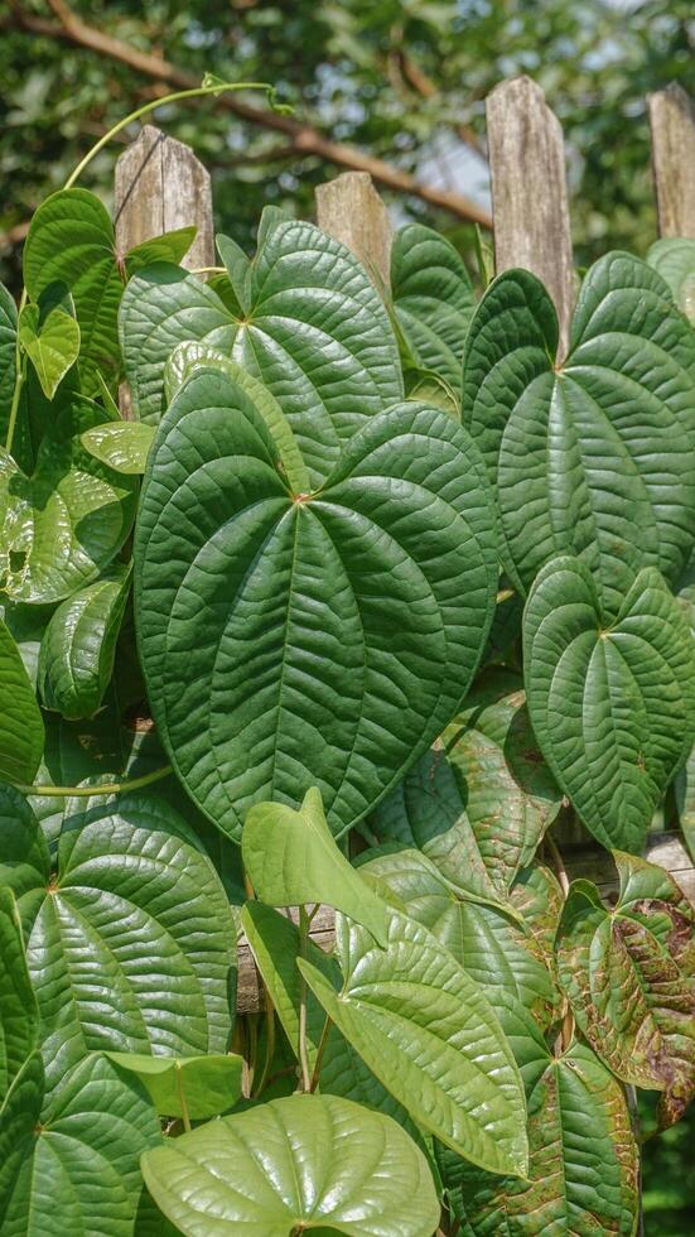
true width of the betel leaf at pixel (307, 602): 6.6 inches
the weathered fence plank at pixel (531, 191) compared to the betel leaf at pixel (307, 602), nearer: The betel leaf
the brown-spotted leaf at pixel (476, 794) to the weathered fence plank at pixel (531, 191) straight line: 14.5 inches
